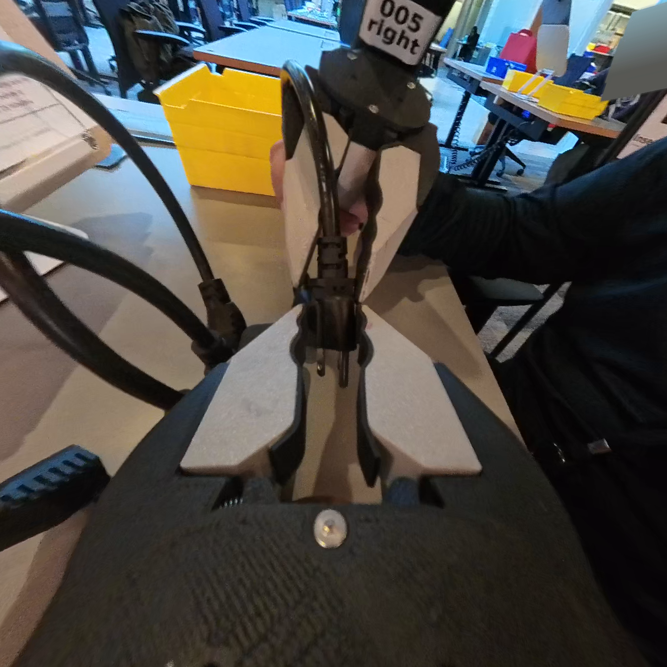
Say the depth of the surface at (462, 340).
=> 11 inches
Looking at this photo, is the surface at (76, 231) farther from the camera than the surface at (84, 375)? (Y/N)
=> Y
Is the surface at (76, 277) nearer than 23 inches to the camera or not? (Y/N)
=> Y
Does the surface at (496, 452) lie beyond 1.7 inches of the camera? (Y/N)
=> Y
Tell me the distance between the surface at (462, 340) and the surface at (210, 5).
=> 134 inches
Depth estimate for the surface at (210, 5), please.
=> 86 inches
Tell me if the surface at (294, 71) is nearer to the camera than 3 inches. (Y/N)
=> N
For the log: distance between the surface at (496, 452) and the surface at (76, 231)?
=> 16 inches
